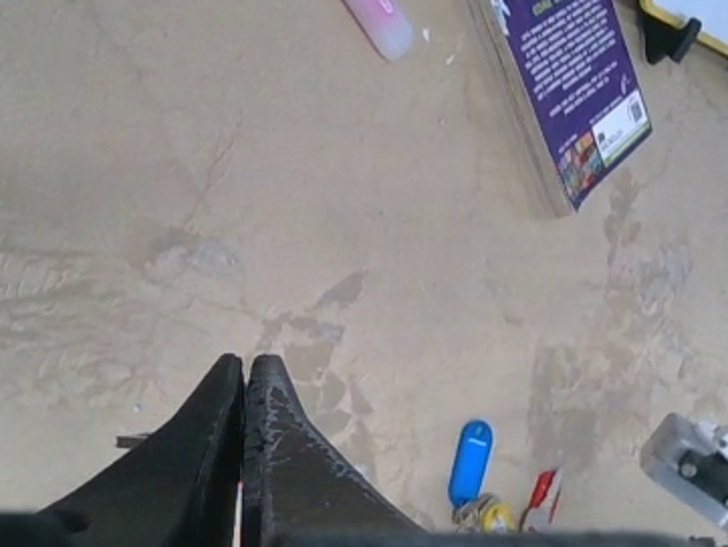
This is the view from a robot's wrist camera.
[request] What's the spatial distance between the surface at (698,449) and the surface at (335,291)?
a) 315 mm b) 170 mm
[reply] b
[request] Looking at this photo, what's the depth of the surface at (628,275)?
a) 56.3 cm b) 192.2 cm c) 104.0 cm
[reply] a
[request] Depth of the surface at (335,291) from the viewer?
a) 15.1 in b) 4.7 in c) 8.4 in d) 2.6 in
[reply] a
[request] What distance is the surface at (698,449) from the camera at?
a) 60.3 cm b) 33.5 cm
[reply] b
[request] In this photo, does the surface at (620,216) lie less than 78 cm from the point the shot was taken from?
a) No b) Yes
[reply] b
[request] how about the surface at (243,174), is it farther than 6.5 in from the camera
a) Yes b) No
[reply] a
